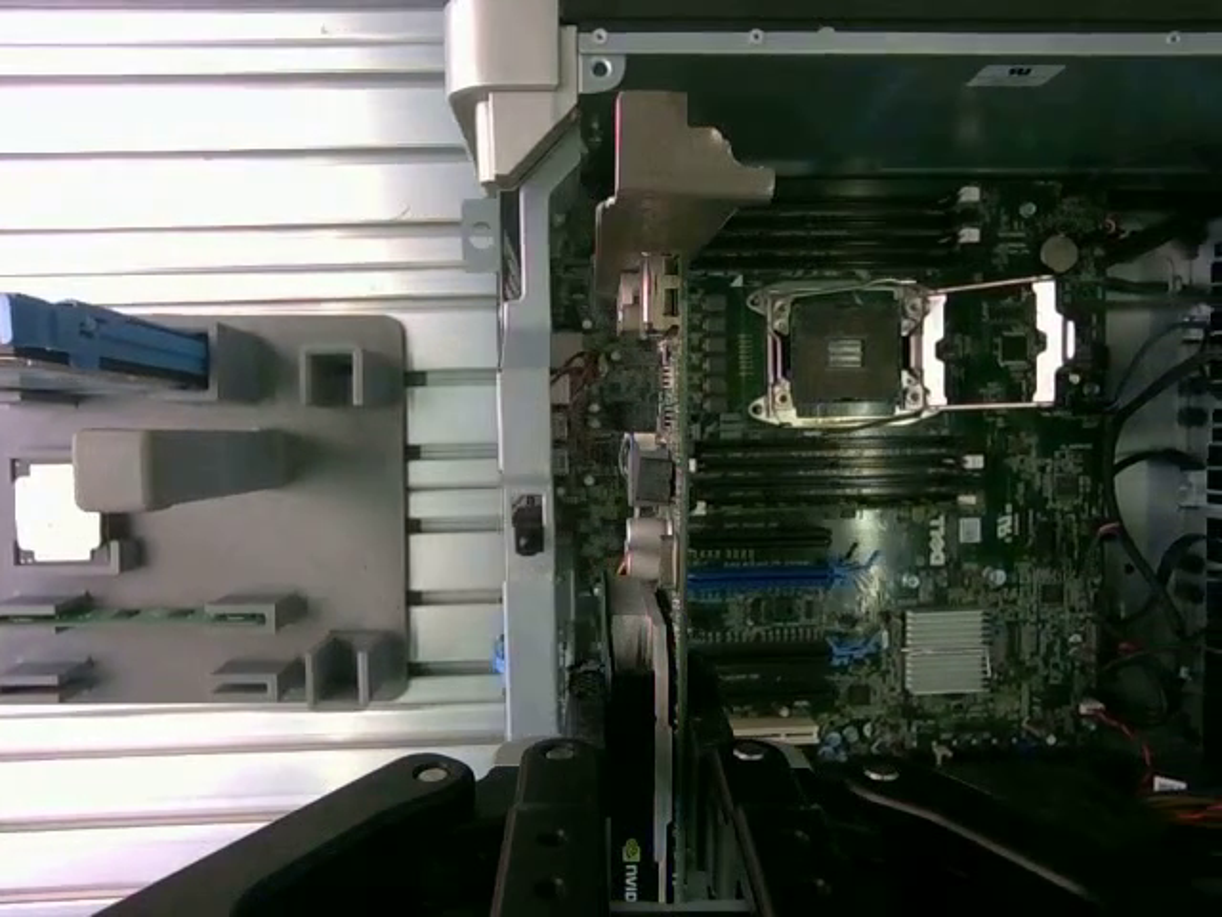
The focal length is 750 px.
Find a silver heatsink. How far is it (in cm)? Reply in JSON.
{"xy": [944, 639], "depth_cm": 39.5}
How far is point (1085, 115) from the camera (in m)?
0.311
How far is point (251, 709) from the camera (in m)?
0.410
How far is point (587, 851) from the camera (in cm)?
8.0
